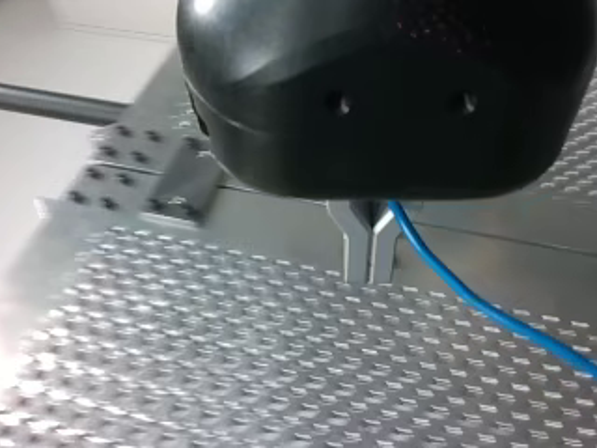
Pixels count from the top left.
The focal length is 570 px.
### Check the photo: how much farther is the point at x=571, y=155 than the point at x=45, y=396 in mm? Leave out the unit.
132

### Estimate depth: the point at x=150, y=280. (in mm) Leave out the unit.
436

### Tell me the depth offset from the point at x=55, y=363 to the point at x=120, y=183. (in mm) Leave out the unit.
116

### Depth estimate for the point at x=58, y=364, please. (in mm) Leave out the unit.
392

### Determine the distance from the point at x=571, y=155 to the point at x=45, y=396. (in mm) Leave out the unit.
468

